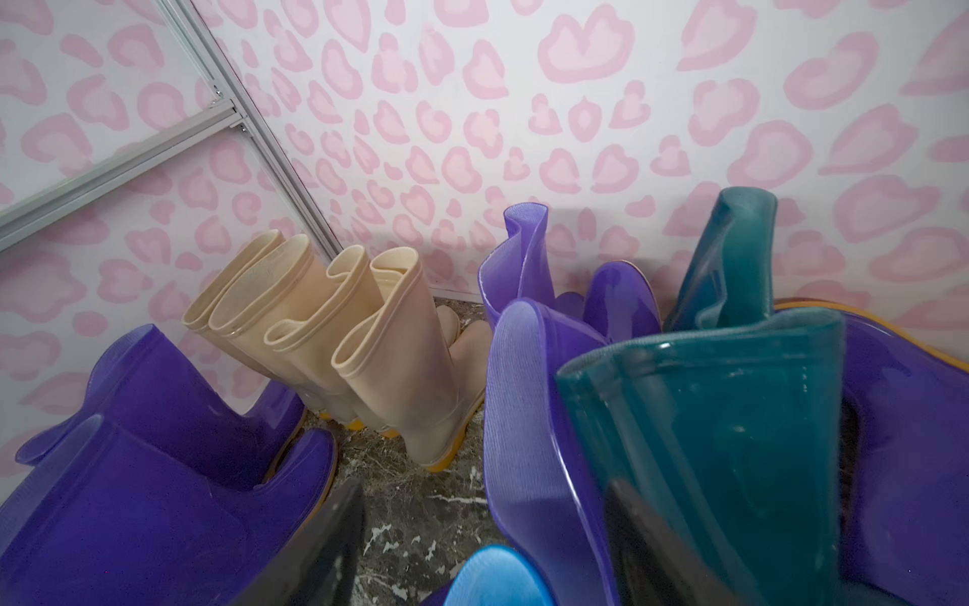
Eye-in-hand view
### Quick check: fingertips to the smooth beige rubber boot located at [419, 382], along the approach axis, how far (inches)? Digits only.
9.3

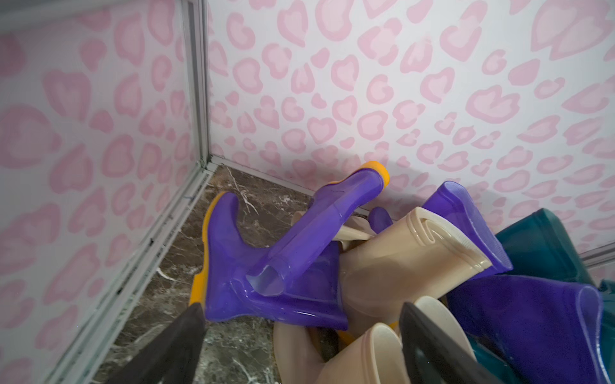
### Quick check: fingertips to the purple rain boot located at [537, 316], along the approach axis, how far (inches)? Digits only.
5.2

